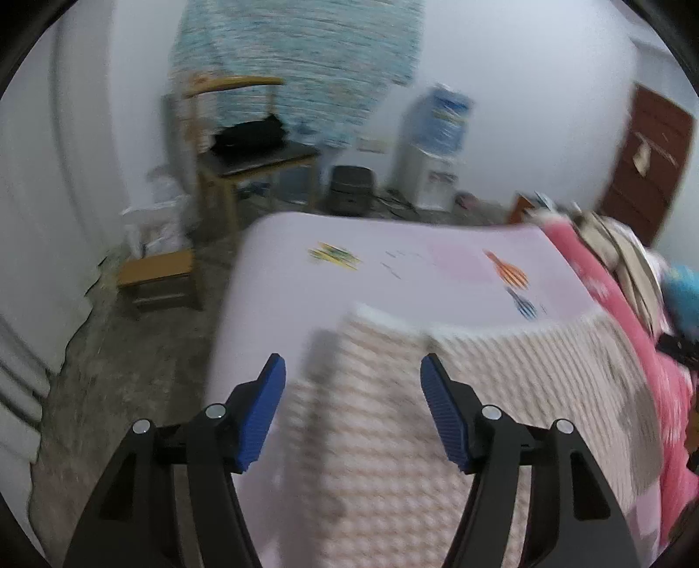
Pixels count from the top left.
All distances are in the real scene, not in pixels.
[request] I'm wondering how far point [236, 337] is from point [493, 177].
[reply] 1.846 meters
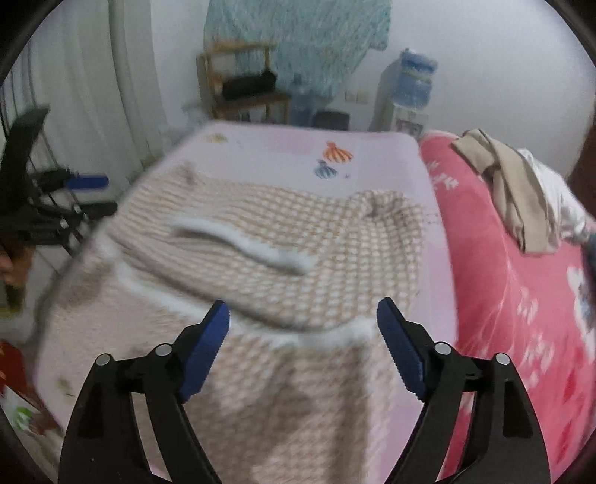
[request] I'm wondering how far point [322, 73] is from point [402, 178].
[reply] 1.415 meters
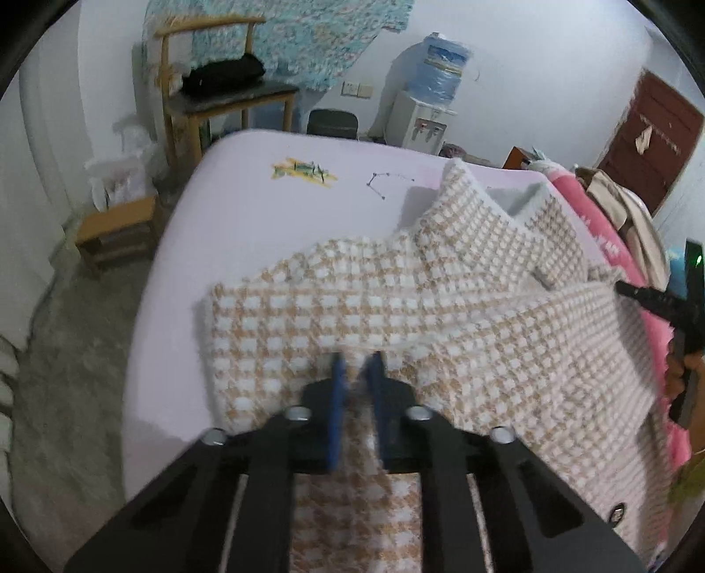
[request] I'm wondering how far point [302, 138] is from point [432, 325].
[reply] 0.278 meters
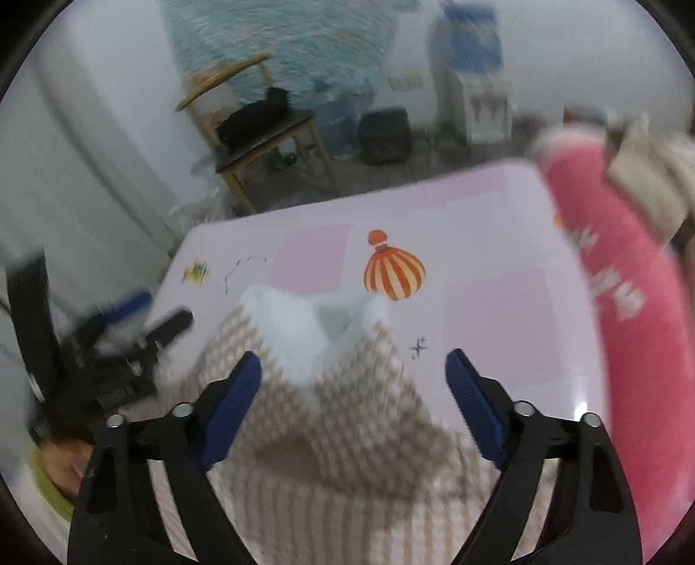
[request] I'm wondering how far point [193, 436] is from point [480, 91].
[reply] 1.535 meters
